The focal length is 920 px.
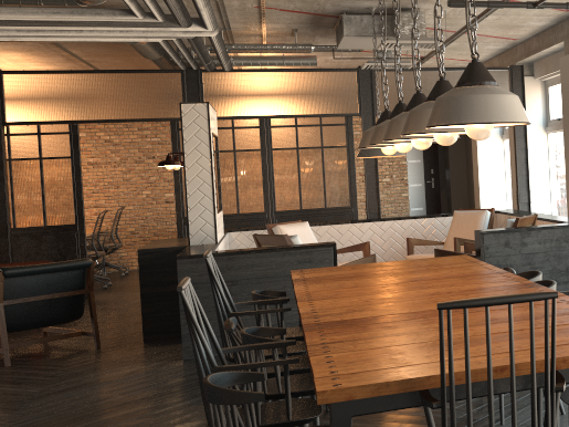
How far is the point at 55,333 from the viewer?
417 inches

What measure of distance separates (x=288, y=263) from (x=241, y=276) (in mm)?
362

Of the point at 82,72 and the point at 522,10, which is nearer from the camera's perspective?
the point at 522,10

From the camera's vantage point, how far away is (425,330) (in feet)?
12.1

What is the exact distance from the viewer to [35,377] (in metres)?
8.27

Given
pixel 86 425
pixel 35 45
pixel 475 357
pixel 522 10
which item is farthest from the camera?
pixel 35 45

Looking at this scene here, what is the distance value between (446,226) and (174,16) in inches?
186

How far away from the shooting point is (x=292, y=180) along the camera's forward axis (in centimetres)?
1346

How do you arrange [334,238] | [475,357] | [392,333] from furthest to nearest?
[334,238] > [392,333] > [475,357]

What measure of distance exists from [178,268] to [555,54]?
244 inches

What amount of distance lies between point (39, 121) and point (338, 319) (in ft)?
28.6

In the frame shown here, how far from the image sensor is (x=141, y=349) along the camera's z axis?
906cm

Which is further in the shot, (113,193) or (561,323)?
(113,193)

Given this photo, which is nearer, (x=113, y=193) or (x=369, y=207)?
(x=369, y=207)

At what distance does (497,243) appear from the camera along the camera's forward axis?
325 inches

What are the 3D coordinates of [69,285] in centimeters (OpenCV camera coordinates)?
(-167, 61, 929)

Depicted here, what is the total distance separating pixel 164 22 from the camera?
8713mm

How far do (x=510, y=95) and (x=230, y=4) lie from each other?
23.4ft

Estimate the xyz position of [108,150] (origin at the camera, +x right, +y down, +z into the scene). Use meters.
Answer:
(-2.57, -1.01, 17.12)

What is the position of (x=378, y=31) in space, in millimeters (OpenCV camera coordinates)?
(921, -1951, 10347)

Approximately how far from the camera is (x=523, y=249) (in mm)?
8254

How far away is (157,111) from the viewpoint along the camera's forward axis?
1236 cm

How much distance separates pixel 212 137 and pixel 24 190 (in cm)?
449
